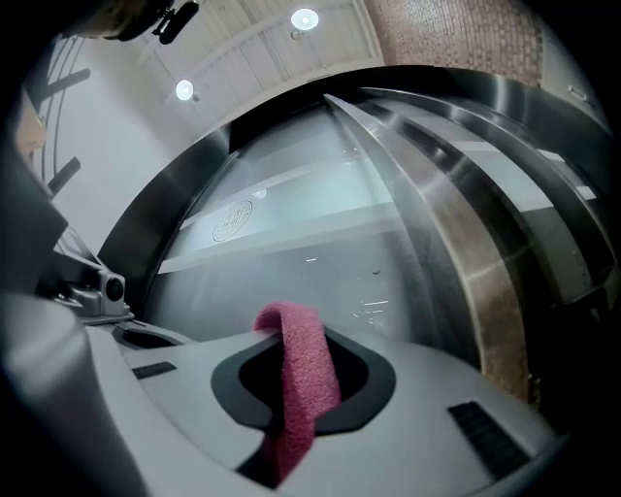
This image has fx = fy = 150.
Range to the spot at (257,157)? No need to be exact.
Somewhere near 53 centimetres.
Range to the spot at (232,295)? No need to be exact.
Somewhere near 19 centimetres.
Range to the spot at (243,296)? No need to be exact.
Somewhere near 18 centimetres.
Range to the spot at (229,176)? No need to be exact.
Somewhere near 53 centimetres.
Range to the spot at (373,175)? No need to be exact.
Somewhere near 22 centimetres.
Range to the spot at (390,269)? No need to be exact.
Somewhere near 13 centimetres.
